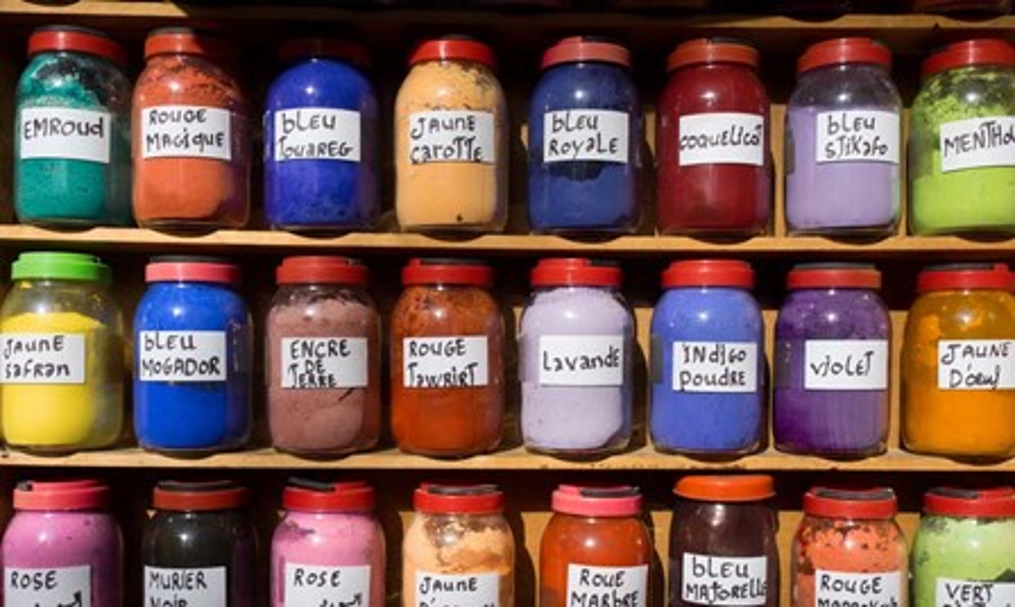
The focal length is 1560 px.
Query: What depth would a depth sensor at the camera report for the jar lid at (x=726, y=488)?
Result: About 1.38 m.
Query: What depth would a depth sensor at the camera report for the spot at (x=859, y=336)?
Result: Around 1.38 m.
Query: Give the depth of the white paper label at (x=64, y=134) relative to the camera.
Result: 1.36 m.
